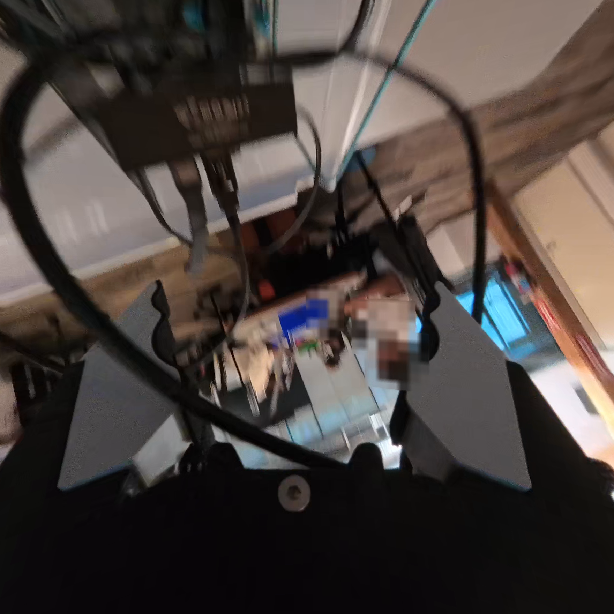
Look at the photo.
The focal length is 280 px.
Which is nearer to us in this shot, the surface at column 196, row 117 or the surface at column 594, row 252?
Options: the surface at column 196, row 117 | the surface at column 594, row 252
the surface at column 196, row 117
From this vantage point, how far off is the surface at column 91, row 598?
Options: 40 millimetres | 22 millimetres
40 millimetres
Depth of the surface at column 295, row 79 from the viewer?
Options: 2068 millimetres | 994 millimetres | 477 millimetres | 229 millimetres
229 millimetres
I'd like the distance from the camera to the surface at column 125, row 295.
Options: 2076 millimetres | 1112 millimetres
2076 millimetres
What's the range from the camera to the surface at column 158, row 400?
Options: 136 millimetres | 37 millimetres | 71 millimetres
71 millimetres
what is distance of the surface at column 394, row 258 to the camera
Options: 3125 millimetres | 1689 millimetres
1689 millimetres
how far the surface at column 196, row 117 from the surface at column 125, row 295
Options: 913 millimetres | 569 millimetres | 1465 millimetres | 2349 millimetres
2349 millimetres
